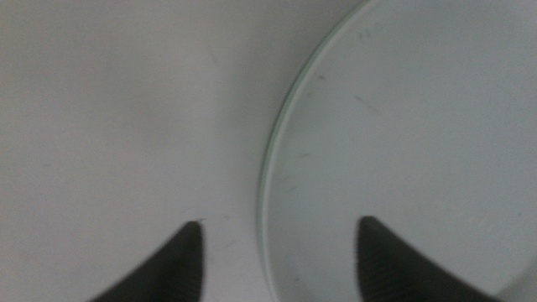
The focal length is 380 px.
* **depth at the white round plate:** 181 mm
